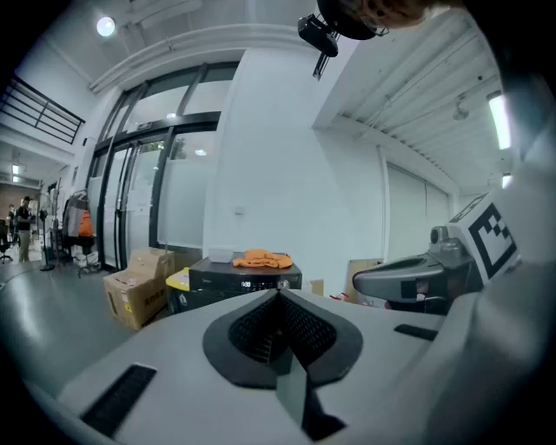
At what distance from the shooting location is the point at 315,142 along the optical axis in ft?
4.795

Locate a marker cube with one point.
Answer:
(491,241)

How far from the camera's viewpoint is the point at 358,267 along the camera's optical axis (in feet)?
5.034

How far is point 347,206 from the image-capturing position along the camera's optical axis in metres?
1.512

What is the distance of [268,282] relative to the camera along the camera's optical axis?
2.033 ft

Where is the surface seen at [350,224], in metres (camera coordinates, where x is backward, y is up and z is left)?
(-1.519, -0.015, -0.916)

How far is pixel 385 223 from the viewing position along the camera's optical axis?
5.163 feet

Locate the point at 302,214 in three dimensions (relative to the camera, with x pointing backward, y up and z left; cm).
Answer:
(-144.2, 10.2, -28.4)

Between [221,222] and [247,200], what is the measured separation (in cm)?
37.1

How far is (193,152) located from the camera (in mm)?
1613

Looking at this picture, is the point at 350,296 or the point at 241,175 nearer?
the point at 241,175

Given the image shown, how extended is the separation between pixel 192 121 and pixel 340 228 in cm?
263.9

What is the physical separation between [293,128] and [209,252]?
1.651 m

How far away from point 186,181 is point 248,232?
122.3 centimetres

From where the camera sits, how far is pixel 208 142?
1.633 metres

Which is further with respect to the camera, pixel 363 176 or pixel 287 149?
pixel 363 176

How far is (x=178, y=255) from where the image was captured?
1.563 metres
